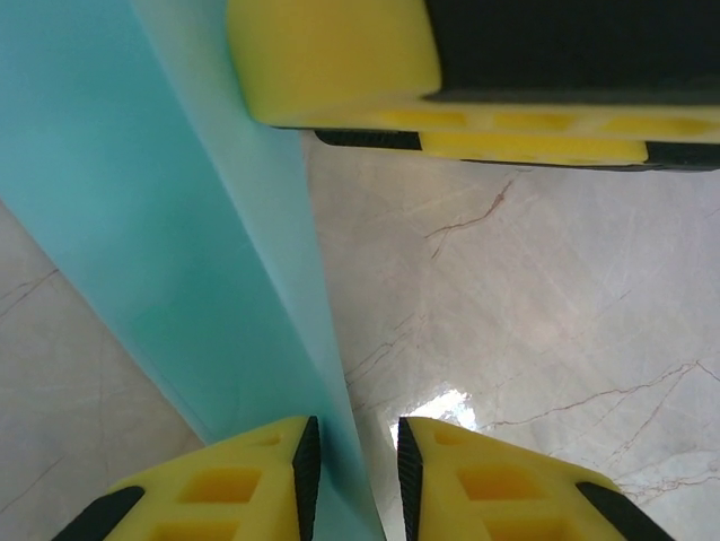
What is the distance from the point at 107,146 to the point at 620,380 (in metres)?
0.140

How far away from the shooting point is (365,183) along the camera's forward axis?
10.1cm

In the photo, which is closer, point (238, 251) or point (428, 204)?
point (238, 251)

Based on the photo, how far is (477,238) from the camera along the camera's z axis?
11.1cm

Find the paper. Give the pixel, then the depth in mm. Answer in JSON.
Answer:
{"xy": [168, 225], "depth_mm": 79}

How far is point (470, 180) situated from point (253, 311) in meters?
0.062

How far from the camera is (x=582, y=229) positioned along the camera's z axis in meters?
0.124

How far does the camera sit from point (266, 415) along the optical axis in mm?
91

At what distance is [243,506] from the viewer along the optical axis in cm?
5.7

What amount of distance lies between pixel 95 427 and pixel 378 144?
0.076m

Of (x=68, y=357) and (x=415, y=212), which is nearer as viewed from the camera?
(x=68, y=357)

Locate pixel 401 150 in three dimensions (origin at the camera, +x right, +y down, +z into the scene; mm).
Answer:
(10, -28, 104)

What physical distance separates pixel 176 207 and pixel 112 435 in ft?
0.146

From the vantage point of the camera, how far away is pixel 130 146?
2.94 inches

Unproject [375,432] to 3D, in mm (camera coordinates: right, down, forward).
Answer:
(3, 37, 101)

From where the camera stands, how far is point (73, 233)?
0.077 metres

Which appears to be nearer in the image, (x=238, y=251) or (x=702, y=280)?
(x=238, y=251)

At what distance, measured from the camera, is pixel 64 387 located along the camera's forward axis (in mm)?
79
